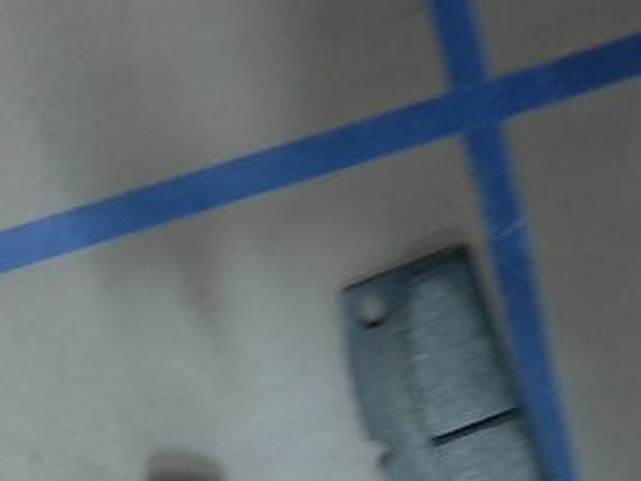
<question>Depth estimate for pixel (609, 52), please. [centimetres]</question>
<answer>24.3cm.</answer>
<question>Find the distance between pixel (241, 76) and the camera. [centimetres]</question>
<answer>24.2cm.</answer>
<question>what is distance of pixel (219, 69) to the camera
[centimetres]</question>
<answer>24.1cm.</answer>
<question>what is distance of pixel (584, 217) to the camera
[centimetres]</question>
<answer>25.2cm.</answer>
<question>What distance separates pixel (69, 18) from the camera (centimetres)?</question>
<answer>23.8cm.</answer>
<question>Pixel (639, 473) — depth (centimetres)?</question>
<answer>26.8cm.</answer>
